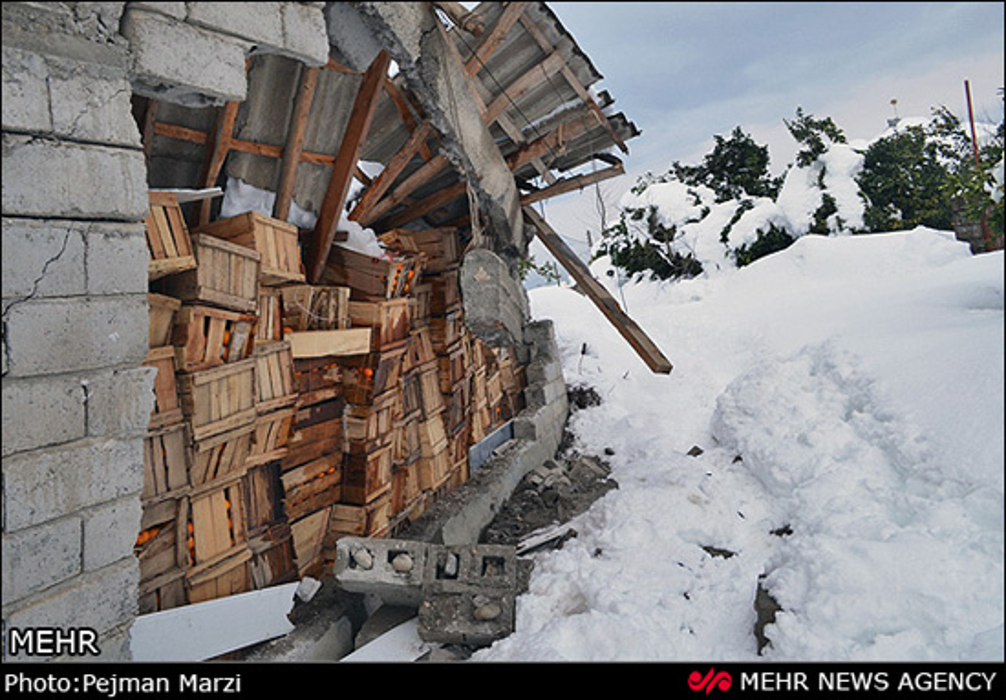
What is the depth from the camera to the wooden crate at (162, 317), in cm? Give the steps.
Edges: (160, 294), (160, 347)
Actual size across the view ≈ 37.7 cm
Apparent size = 347 − 294 = 53 px
Focal length ≈ 530 px
Depth = focal length × actual size / apparent size = 530 × 37.7 / 53 = 377.0 cm
